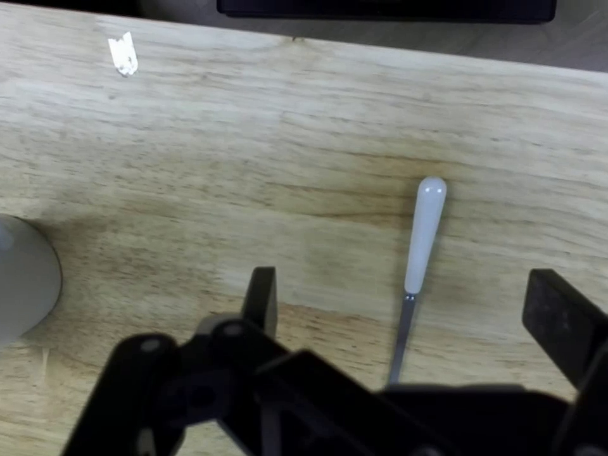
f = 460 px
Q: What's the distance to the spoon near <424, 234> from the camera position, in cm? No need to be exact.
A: 23
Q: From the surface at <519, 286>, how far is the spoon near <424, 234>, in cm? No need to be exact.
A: 6
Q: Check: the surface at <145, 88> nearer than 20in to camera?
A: yes
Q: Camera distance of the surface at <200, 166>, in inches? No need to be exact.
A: 10
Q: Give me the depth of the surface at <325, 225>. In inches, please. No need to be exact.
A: 10
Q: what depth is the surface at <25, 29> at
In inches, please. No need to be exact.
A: 10
